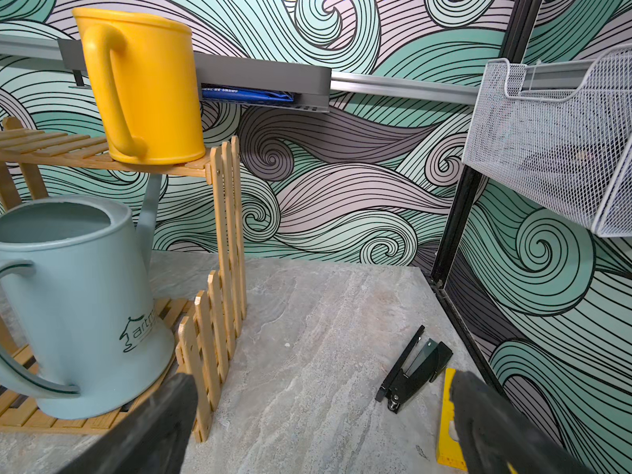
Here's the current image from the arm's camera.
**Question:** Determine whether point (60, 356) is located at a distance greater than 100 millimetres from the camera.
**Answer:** Yes

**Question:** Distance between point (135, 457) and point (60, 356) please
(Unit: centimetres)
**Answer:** 29.8 centimetres

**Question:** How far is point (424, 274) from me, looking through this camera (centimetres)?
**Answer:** 69.1 centimetres

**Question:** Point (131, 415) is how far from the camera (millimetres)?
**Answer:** 76 millimetres

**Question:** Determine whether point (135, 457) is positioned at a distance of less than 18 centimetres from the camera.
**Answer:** Yes

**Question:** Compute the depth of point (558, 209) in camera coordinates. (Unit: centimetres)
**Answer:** 29.5 centimetres

